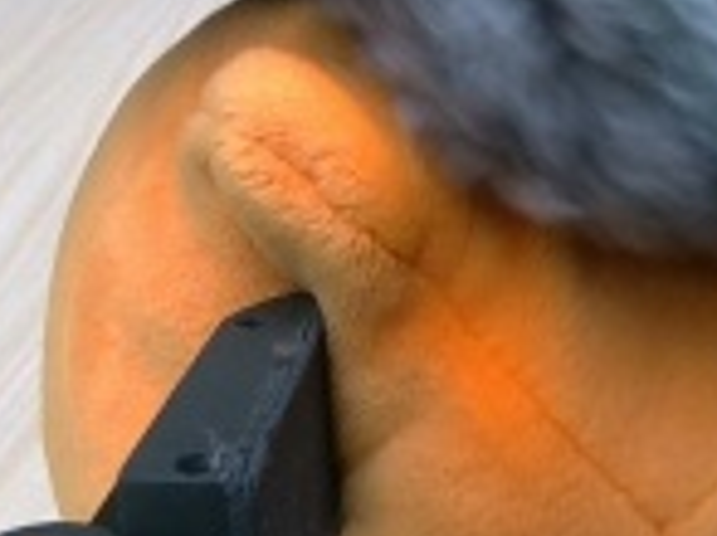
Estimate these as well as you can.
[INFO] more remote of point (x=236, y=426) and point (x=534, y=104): Point (x=534, y=104)
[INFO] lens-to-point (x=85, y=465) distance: 10.1 centimeters
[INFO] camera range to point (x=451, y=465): 8.6 centimeters
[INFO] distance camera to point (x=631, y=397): 8.5 centimeters
